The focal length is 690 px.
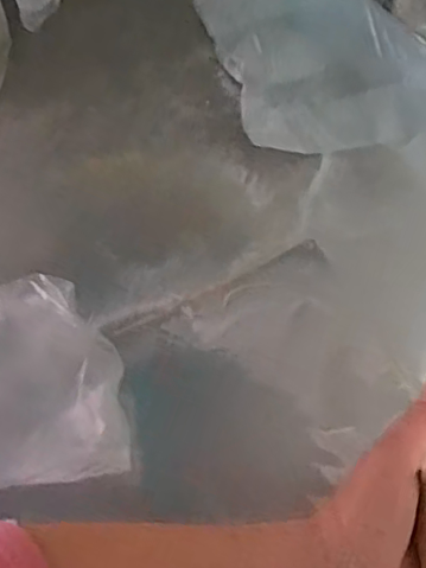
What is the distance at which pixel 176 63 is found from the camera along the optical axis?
2.242ft

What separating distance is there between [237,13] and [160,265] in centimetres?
28.1

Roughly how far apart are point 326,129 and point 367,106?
0.165ft

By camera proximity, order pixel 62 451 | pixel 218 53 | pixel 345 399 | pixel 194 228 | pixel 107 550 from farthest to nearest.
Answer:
pixel 218 53
pixel 194 228
pixel 345 399
pixel 62 451
pixel 107 550

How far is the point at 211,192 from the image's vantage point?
62.5 centimetres

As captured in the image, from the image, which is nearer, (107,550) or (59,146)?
(107,550)

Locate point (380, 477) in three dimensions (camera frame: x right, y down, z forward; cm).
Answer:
(8.7, 10.1, 35.7)

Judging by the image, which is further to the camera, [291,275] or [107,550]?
[291,275]

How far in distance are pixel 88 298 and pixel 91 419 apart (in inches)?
5.90

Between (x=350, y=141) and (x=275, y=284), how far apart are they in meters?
0.17

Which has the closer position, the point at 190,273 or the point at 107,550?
the point at 107,550

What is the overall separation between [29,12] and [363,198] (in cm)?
35.8

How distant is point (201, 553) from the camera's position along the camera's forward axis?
1.063ft

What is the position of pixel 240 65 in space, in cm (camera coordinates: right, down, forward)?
(2.7, -21.4, 67.7)

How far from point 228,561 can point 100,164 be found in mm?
397

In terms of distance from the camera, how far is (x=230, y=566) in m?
0.33

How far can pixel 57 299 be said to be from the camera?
0.51 meters

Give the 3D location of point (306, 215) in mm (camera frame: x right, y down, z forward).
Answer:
(84, -62, 616)

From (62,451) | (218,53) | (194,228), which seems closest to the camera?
(62,451)

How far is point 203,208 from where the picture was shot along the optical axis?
61.8 centimetres

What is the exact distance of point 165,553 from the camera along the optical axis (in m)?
0.32

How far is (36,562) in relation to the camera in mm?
300

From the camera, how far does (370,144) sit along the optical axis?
650 millimetres
